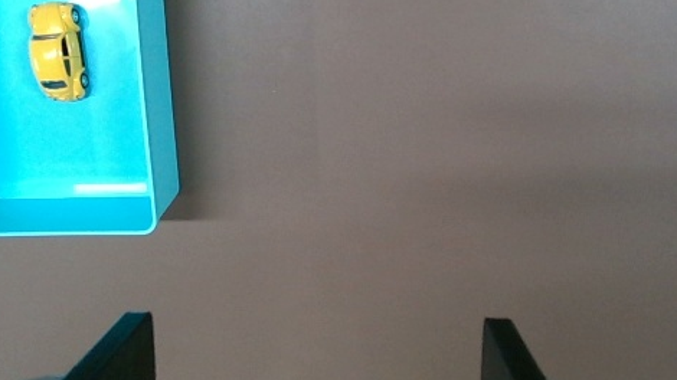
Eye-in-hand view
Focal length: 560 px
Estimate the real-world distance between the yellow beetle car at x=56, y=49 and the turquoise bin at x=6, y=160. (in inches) 6.3in.
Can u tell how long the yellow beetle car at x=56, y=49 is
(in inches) 3.9in.
